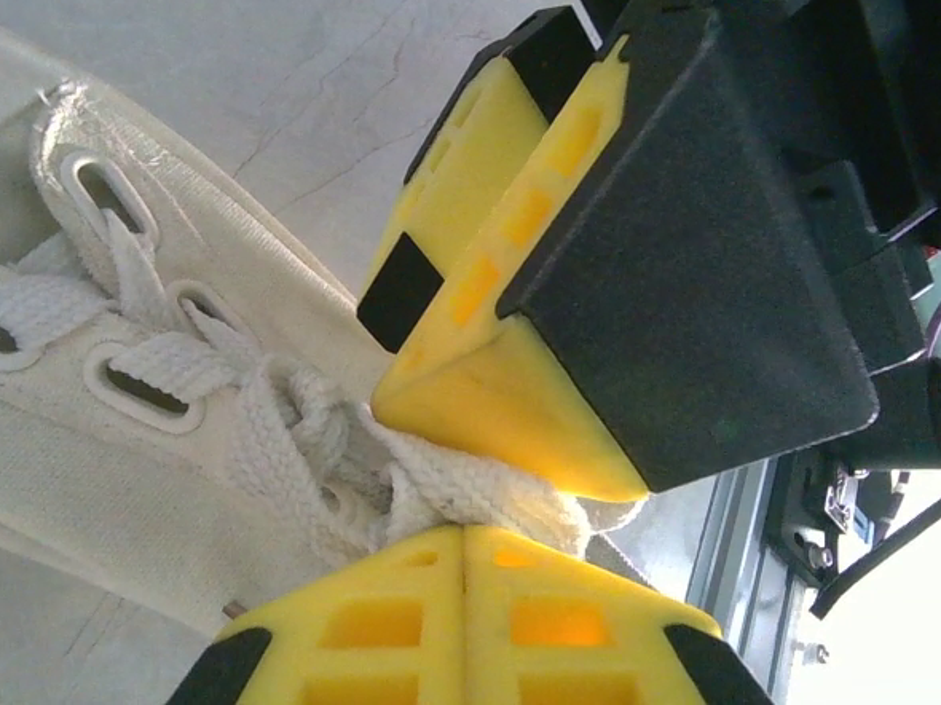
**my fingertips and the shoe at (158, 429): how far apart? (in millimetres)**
~64 mm.

